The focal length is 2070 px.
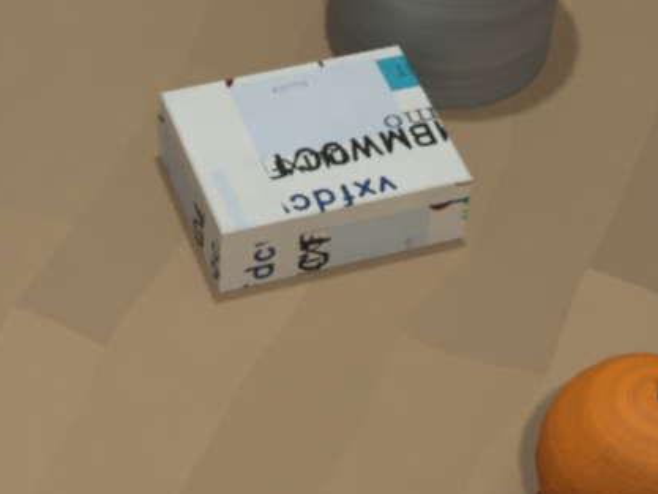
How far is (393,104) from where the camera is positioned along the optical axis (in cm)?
67.3

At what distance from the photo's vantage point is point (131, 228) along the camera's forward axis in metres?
0.67

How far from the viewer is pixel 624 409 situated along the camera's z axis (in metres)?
0.56

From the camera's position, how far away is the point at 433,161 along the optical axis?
0.66 m

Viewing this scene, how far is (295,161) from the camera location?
653 millimetres
